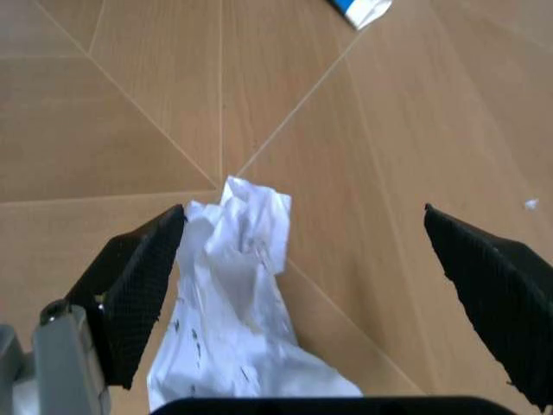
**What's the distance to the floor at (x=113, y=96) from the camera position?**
27.3 centimetres

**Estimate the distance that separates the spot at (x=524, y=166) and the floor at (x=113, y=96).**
40.6 centimetres

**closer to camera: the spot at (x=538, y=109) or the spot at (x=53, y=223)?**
The spot at (x=53, y=223)

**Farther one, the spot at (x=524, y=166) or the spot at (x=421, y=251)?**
The spot at (x=524, y=166)

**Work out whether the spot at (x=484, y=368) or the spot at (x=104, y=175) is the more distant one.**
The spot at (x=104, y=175)

